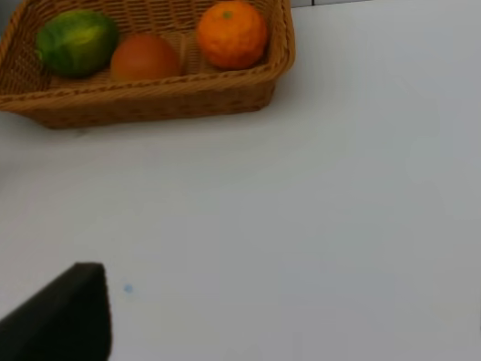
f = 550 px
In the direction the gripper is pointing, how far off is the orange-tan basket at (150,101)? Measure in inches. Approximately 16.1 in.
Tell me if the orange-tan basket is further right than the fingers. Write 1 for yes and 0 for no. 0
